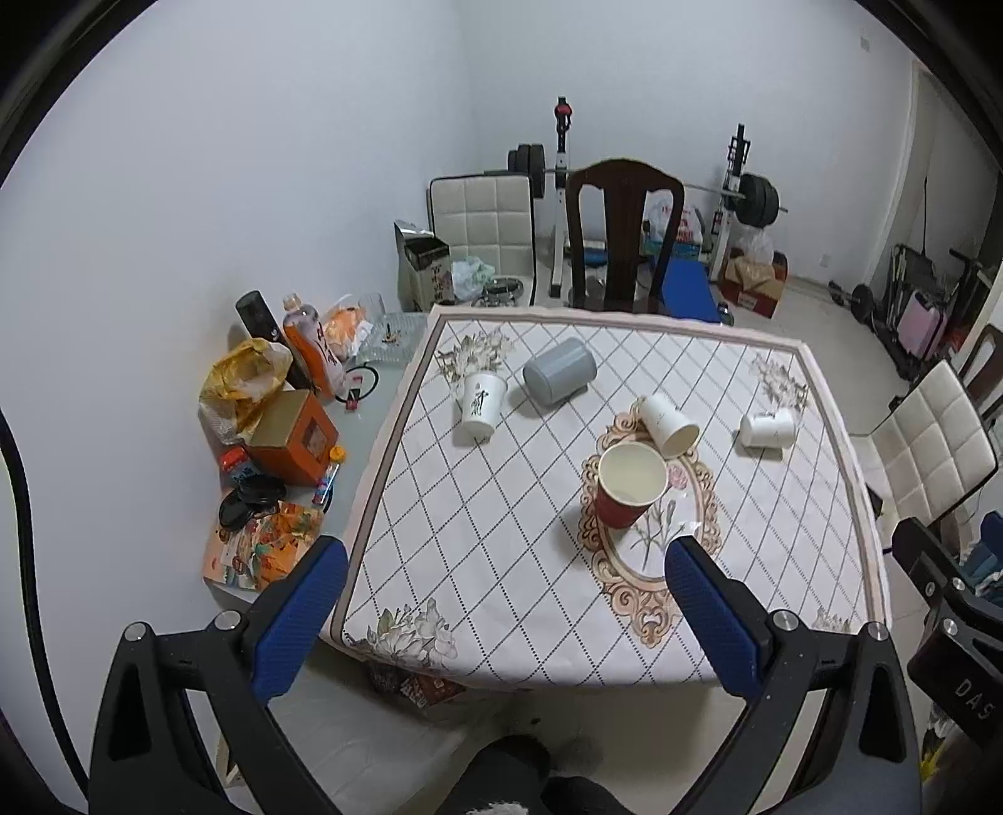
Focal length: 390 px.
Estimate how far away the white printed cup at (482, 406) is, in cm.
61.3
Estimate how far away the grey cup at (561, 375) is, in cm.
66.2
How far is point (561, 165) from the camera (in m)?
1.74
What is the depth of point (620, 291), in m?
1.35
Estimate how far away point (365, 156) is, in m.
0.85
